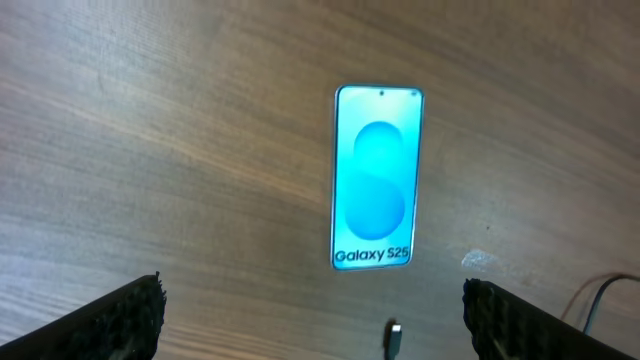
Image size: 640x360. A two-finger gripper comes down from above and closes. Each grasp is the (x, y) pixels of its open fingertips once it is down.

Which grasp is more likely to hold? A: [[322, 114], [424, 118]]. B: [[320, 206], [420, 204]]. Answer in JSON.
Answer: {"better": "B", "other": "off_balance"}

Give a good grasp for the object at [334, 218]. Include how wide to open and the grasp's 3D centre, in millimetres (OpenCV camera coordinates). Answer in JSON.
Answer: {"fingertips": [[319, 180], [425, 178]], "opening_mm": 90, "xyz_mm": [43, -1, 260]}

